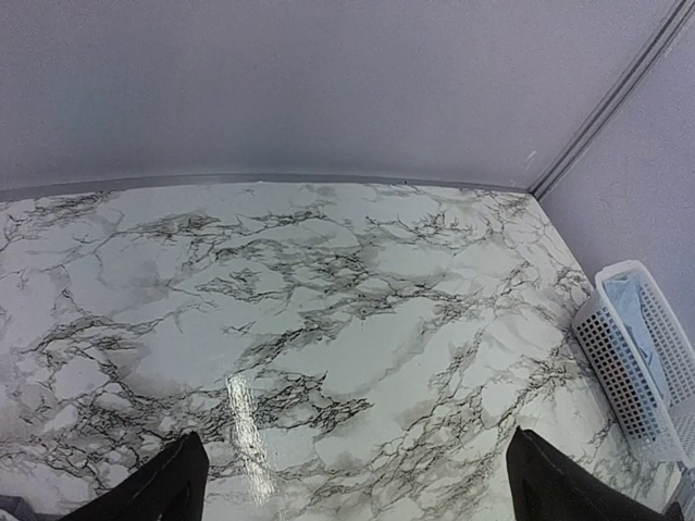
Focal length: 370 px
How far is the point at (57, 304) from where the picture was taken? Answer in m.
I'd estimate 0.297 metres.
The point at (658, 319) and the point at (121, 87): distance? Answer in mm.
Around 934 millimetres.
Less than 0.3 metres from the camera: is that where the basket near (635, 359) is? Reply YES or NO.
NO.
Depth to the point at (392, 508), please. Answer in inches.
About 11.5 inches.
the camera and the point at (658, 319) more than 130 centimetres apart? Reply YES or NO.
NO.
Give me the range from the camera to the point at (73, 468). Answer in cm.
22.0 centimetres or so.
